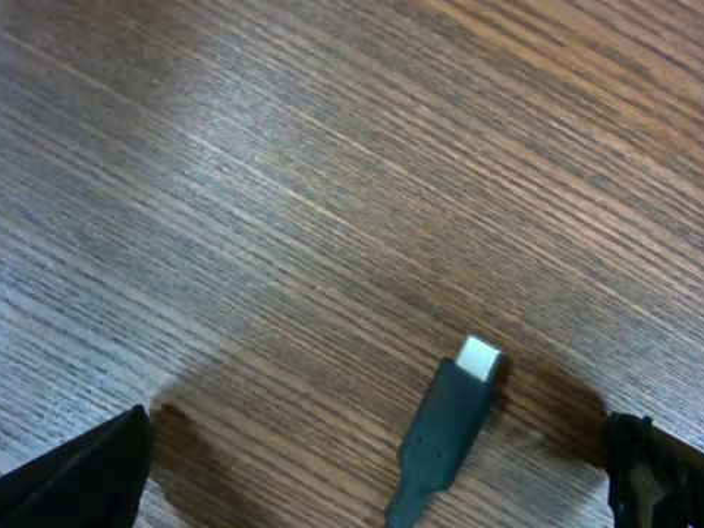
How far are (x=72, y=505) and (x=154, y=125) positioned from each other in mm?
70

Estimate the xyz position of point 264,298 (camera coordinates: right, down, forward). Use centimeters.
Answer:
(-1.8, 0.7, 9.9)

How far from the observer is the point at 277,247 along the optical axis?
0.325 ft

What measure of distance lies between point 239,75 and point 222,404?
2.68 inches

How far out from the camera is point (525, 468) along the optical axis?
9.6 cm

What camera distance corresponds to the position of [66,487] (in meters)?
0.073

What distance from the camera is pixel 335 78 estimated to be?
0.098m

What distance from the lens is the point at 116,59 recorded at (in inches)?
3.96

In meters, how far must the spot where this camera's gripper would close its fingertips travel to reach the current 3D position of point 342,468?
0.011

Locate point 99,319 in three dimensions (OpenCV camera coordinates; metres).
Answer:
(-0.052, 0.011, 0.101)

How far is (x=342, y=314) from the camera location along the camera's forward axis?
9.8 centimetres

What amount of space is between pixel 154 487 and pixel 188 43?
0.304 feet

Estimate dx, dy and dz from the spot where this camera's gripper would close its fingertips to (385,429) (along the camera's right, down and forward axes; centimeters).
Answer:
(0.2, 0.0, 0.3)

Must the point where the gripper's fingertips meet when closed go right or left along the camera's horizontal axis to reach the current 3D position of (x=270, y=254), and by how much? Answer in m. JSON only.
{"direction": "left", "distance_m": 0.022}

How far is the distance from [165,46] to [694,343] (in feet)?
0.413

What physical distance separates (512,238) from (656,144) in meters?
0.036

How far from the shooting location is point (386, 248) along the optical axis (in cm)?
9.8

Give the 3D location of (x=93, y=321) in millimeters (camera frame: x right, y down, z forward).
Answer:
(-54, 12, 102)

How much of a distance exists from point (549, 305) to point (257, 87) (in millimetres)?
75

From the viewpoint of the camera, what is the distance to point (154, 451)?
101mm

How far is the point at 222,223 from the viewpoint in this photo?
0.100 metres
